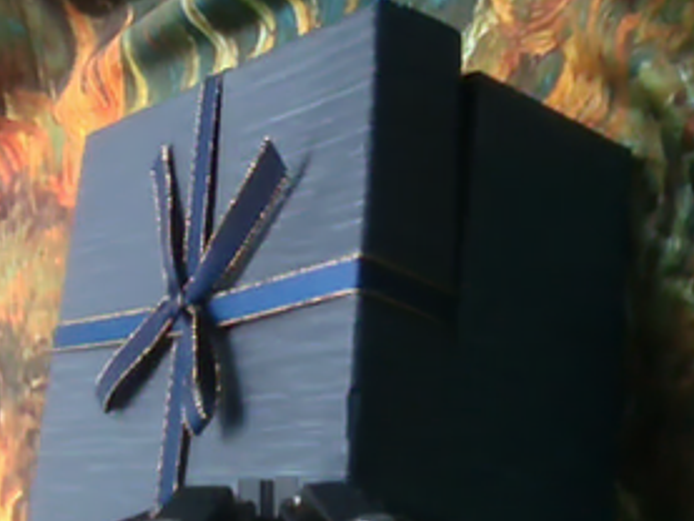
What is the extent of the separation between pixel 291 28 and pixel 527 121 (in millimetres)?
214

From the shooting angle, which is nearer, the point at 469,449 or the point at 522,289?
the point at 469,449

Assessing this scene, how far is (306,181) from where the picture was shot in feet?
0.960

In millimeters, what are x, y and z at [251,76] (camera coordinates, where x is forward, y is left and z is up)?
(323, 27, 53)

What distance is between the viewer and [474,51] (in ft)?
1.354

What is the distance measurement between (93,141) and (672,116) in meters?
0.184

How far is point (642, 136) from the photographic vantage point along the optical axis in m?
0.349

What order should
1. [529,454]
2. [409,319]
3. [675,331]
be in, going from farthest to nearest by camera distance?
[675,331] → [529,454] → [409,319]

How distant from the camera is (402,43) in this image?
0.961 feet

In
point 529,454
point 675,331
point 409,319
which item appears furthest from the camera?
point 675,331

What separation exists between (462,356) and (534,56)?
0.142 meters

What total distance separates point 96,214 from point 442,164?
125 mm

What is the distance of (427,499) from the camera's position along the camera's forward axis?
0.911 feet

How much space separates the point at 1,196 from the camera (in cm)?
69.4

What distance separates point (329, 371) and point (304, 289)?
24mm

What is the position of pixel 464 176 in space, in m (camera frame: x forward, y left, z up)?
(0.300, -0.031, 0.022)

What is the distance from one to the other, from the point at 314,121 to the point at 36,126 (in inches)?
16.80

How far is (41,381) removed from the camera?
602 mm

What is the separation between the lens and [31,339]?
625 millimetres

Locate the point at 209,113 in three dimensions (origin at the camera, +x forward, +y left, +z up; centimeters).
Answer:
(32.7, 4.0, 4.3)

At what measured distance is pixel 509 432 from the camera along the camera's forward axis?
0.300 meters

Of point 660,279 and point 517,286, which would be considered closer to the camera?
point 517,286

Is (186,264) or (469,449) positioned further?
(186,264)
